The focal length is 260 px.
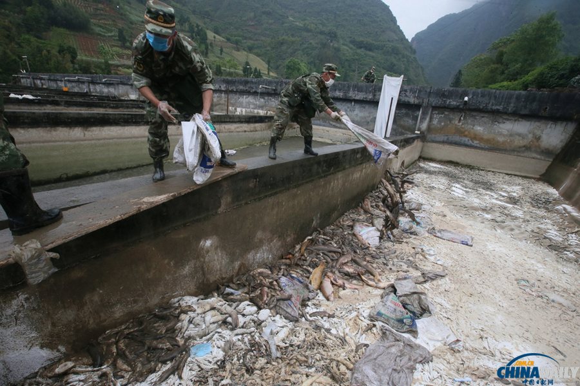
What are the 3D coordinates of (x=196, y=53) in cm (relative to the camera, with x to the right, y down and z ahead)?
(-87, -130, 239)

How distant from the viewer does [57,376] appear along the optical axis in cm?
167

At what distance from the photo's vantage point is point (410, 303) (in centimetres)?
284

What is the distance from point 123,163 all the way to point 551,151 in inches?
551

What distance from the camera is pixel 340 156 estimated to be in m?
4.47

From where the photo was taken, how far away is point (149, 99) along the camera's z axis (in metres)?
2.25

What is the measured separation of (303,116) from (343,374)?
133 inches

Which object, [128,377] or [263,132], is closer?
[128,377]

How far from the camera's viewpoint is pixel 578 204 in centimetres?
621

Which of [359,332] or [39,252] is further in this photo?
[359,332]

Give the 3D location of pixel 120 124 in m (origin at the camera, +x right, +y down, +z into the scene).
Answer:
(-3.70, -1.49, 5.61)

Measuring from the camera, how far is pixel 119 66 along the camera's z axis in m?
48.8

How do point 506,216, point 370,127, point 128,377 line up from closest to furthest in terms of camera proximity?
1. point 128,377
2. point 506,216
3. point 370,127

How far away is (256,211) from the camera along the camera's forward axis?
3.02 meters

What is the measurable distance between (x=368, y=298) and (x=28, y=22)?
89.9 metres

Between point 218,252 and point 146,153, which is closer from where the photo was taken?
point 218,252

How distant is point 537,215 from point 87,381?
8.35 m

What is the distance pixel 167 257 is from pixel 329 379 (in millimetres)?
1668

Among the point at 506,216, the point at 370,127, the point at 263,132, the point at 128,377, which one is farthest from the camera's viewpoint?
the point at 370,127

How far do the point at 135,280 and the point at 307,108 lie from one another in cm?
319

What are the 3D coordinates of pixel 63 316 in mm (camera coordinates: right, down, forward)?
(-1484, 807, 1684)

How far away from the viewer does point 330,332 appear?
2.44 meters

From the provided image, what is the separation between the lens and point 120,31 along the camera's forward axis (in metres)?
67.2
